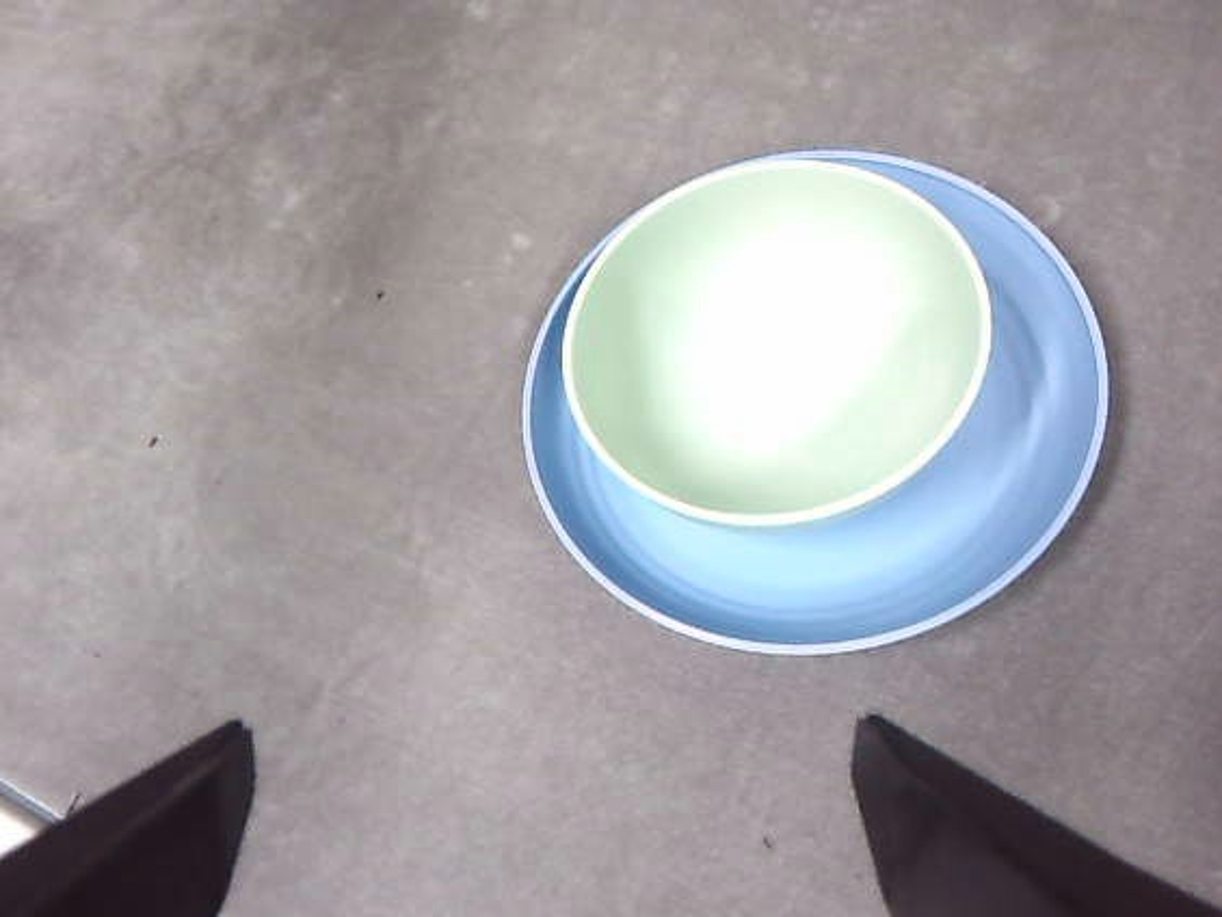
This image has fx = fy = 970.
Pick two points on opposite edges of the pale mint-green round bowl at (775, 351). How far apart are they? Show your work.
True span ≈ 13.6 cm
Edge pixels: (563, 341), (989, 341)
Span in the image = 989 - 563 = 426 px
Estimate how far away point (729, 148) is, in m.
0.424
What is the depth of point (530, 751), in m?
0.347
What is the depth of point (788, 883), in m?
0.311
